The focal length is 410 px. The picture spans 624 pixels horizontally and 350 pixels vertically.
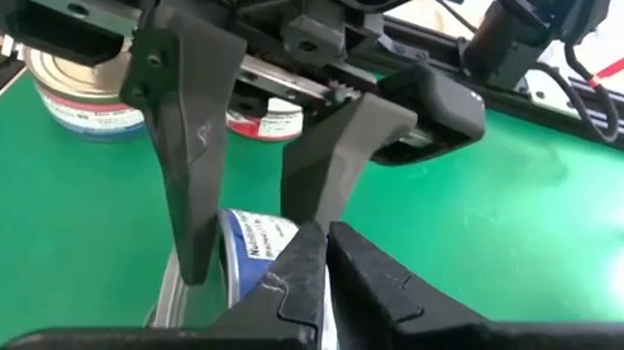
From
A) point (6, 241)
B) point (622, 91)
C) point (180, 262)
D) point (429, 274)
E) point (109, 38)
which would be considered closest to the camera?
point (180, 262)

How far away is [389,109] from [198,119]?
6.9cm

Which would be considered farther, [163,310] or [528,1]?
[528,1]

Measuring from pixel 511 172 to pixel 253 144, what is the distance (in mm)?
211

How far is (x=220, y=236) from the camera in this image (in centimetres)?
12.5

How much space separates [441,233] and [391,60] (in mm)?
164

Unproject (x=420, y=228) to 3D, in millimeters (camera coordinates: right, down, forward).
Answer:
(73, 36, 283)

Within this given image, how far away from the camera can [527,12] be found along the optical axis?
324 mm

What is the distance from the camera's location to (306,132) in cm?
17.4

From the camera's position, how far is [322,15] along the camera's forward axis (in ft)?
0.472

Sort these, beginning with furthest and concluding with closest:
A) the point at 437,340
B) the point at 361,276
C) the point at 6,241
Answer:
the point at 6,241 > the point at 361,276 > the point at 437,340

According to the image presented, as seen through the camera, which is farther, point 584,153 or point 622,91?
point 622,91

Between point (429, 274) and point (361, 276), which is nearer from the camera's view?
point (361, 276)

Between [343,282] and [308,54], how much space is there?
3.68 inches

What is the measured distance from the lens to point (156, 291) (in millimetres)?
212

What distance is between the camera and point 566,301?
0.909 ft

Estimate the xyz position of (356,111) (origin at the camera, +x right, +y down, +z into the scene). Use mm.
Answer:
(16, -23, 148)

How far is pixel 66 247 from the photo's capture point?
213 mm

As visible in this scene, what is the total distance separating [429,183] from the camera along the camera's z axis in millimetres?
309

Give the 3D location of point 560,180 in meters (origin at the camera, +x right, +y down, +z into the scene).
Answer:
(0.207, 0.004, 0.351)

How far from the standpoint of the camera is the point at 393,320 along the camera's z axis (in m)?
0.062

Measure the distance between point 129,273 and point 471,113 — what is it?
18.5 centimetres

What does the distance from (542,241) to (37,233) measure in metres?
0.327
